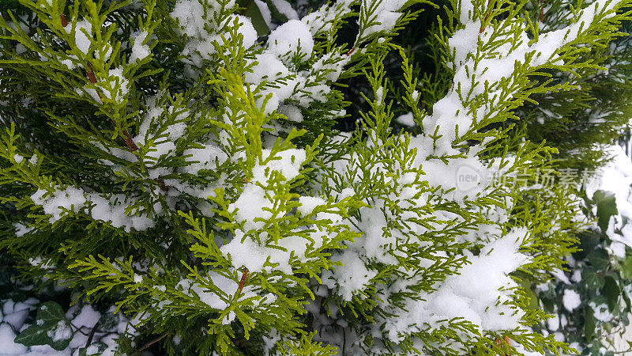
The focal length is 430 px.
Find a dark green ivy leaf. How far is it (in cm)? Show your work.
Pixel: (47, 328)
Endpoints: (15, 342), (66, 319)
Apparent size = √((66 - 15)² + (342 - 319)²) = 56 px
Physical size ≈ 6.5 cm
Depth = focal length · physical size / apparent size = 430 · 6.5 / 56 = 49.9 cm
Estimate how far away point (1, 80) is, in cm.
38.1
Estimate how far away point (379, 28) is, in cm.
42.5
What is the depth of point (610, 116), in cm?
68.6
